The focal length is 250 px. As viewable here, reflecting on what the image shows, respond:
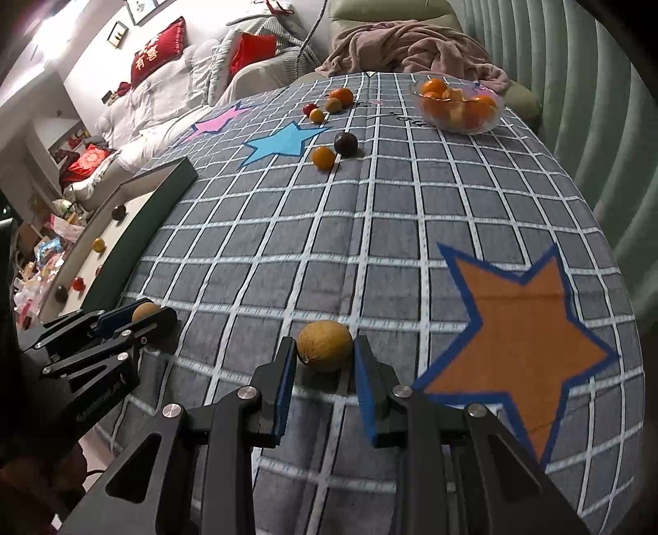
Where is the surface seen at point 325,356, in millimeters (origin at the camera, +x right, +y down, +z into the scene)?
(1, 31, 103)

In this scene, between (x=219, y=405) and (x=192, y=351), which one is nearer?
(x=219, y=405)

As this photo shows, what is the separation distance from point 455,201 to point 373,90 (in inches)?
14.19

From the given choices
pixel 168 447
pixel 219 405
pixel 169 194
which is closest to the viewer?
pixel 168 447

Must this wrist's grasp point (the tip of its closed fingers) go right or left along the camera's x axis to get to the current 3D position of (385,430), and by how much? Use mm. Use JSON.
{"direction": "right", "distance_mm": 17}

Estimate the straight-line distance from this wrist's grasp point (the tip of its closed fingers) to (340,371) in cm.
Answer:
1.4

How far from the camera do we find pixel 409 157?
0.217 m

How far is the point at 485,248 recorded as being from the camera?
0.472 ft

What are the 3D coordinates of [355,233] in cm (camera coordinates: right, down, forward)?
(2.2, -3.3, 17.3)

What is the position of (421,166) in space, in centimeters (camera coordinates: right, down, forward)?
(9.2, -10.7, 20.6)

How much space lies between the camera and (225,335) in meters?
0.150

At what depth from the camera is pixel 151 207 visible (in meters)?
0.234

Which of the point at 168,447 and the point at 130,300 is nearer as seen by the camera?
the point at 168,447

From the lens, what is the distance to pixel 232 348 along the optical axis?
0.470 ft

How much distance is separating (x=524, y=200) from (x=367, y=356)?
0.197 meters

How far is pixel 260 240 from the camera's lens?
0.191 m

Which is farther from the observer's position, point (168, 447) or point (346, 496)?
point (346, 496)

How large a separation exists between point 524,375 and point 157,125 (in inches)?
84.43

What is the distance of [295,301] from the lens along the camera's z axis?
15.2cm

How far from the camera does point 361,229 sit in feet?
0.573

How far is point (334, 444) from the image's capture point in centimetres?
10.2

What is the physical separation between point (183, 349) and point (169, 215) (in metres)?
0.182

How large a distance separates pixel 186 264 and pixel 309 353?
15.3 centimetres

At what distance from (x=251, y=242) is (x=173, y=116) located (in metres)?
1.993

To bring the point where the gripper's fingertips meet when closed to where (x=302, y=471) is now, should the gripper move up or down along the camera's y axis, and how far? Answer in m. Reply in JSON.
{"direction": "down", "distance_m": 0.055}

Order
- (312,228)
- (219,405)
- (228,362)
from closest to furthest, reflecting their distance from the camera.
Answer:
(219,405) < (228,362) < (312,228)

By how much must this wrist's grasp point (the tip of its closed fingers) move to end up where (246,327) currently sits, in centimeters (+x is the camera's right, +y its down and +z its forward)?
(-4.9, -0.8, 2.1)
